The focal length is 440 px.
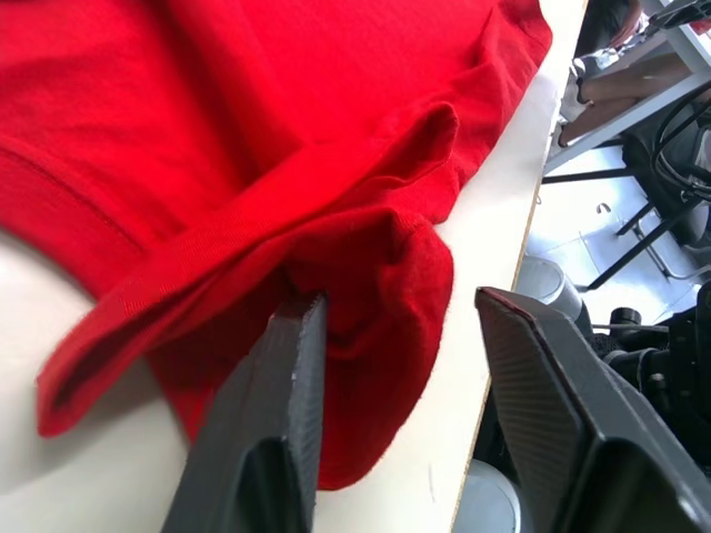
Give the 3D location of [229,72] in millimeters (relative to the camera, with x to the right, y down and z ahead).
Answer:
(-40, -61, 138)

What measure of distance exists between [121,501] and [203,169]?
0.082 m

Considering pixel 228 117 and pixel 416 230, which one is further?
pixel 228 117

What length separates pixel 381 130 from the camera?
15.8 cm

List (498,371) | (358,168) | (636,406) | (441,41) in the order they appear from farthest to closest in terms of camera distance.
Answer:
(441,41) → (358,168) → (498,371) → (636,406)

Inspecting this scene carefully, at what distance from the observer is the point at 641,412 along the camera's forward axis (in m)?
0.060

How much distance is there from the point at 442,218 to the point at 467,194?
0.051 metres

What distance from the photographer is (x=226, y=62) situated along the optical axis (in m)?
0.138

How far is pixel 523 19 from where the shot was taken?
0.291 meters

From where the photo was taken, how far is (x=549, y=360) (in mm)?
68

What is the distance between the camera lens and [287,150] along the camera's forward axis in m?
0.130

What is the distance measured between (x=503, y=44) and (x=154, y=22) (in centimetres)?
20.0

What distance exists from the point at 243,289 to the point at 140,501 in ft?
0.177

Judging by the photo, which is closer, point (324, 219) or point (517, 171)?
point (324, 219)

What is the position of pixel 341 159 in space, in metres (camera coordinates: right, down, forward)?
(-0.004, -0.030, 0.124)

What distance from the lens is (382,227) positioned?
9.0cm

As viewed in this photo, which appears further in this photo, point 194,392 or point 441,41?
point 441,41

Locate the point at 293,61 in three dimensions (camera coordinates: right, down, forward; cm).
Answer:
(-2.4, -8.0, 17.1)

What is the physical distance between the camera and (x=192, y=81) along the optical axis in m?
0.136

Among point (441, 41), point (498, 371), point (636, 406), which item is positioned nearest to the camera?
point (636, 406)

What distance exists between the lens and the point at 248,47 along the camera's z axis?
14.1 cm

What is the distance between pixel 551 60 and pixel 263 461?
34.2 cm

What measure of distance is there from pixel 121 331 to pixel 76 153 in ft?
0.178
